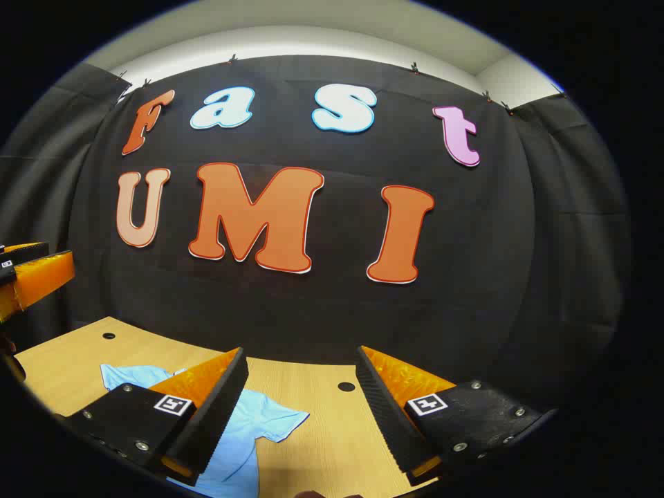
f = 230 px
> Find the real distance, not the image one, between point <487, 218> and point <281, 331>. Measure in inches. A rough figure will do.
31 inches
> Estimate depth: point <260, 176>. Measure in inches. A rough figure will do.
21 inches
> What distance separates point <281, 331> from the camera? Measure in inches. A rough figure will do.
24 inches
